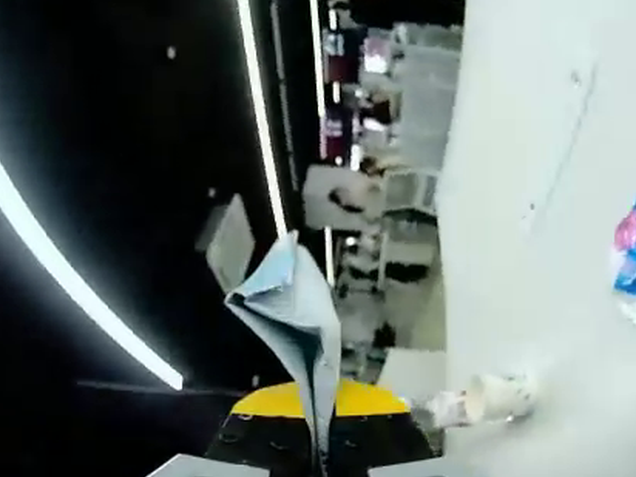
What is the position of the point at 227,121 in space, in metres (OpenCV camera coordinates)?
(-0.988, -1.289, 3.338)

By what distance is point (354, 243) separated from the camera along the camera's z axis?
458.1cm

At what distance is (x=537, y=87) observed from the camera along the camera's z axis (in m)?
0.36

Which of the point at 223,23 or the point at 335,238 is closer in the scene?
the point at 223,23

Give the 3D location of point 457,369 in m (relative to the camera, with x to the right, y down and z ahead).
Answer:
(0.318, 0.299, 0.654)

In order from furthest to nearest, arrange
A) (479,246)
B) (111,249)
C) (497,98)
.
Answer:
1. (111,249)
2. (479,246)
3. (497,98)

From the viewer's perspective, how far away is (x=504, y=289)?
483 mm

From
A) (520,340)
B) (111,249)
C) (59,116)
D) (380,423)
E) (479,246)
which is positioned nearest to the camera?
(380,423)

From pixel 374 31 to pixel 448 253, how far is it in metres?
2.91

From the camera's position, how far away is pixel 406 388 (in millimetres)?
1878

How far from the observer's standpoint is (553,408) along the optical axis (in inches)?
10.31

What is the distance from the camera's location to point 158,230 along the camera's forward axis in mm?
2596

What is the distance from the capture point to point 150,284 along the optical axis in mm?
2544

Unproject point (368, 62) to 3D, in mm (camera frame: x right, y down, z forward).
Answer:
(534, -1841, 3051)

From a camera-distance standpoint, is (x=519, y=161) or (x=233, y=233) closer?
(x=519, y=161)

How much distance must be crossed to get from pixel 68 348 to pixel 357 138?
3.58 m

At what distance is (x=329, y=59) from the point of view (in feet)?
10.03

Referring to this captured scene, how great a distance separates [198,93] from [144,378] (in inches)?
108.36

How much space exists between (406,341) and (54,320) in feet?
13.85

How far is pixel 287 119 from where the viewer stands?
475.2 centimetres

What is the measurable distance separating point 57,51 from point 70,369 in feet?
7.31

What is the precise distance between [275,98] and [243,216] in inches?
81.21

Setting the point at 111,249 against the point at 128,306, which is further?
the point at 128,306
